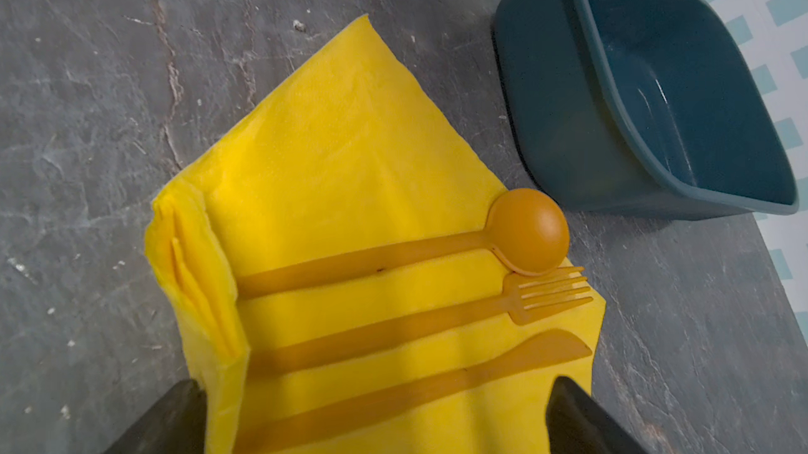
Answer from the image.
Prompt: Is the spoon at column 525, row 234 within a radius of 300 millimeters around the gripper fingertips? (yes/no)
Response: Yes.

Prompt: how far forward along the tool axis is the fork at column 533, row 299 relative to the finger tips
Response: About 97 millimeters.

Prompt: The gripper needs to line up with the fork at column 533, row 299; what side-to-side move does that take?
Response: Right 81 millimeters.

